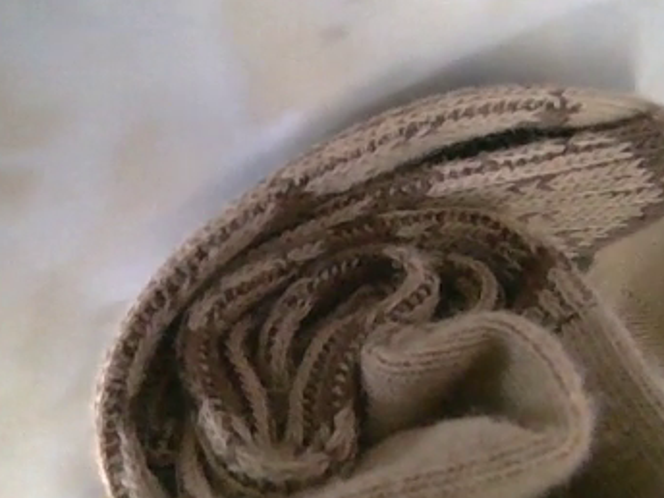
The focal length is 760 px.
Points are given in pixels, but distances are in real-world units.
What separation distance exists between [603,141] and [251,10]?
4.6cm

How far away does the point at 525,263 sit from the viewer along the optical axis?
0.292ft

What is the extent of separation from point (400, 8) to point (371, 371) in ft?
0.131

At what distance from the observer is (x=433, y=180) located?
89 millimetres

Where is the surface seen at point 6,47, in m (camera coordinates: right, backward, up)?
(-0.028, -0.062, 0.017)

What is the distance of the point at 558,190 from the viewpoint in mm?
95

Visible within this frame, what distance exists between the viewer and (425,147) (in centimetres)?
8.9

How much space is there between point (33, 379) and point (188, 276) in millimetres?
25

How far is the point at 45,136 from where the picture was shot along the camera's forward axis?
0.228 ft

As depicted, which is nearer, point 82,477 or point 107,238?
point 107,238

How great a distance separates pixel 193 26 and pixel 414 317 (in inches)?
1.52

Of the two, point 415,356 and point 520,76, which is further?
point 520,76

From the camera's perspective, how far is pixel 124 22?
2.65 inches

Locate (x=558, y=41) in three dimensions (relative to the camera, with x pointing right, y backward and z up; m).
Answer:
(0.030, -0.106, 0.028)

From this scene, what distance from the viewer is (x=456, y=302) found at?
0.298 feet

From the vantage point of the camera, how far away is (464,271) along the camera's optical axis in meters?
0.090

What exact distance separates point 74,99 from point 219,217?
2.1 cm

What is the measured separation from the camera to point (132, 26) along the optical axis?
68 mm

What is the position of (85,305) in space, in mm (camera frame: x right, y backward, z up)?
(-28, -85, -7)

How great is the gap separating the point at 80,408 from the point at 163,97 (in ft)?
0.144
